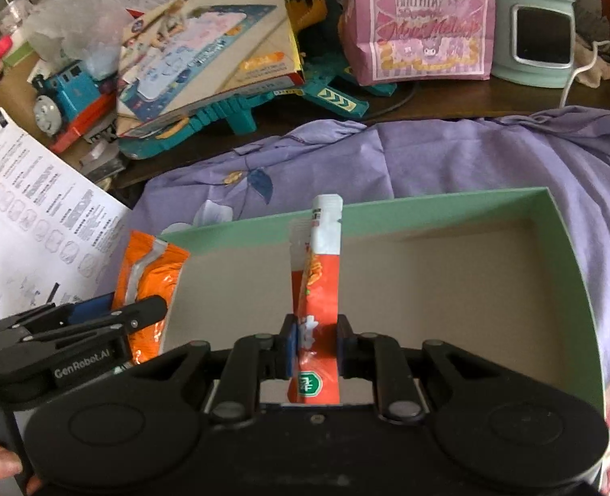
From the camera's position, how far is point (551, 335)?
0.545 ft

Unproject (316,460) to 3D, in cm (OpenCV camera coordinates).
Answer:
(0.2, 3.7, 4.2)

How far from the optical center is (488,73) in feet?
1.075

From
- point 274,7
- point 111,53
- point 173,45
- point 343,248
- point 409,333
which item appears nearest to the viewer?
point 409,333

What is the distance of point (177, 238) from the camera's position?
11.32 inches

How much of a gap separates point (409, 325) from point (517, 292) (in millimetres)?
97

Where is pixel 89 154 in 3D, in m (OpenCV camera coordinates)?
(-0.501, -0.214, 0.531)

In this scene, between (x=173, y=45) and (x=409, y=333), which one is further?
(x=173, y=45)

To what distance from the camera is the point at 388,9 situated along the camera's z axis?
0.815ft

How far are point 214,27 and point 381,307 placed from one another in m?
0.425

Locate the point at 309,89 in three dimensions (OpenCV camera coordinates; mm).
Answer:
(5, -212, 360)

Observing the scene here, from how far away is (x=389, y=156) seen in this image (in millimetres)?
318

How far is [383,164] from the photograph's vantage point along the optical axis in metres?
0.317

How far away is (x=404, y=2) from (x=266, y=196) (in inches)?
11.51

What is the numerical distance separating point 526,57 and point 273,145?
40.0 centimetres

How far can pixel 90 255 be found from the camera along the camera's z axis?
18.11 inches

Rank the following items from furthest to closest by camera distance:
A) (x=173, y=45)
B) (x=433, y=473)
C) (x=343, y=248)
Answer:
(x=173, y=45), (x=343, y=248), (x=433, y=473)

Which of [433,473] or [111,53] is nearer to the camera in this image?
[433,473]

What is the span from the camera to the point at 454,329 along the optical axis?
0.666 feet

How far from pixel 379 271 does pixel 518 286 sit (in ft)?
0.404

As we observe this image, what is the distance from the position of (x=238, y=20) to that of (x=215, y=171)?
0.226 metres

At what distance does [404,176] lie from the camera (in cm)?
30.4
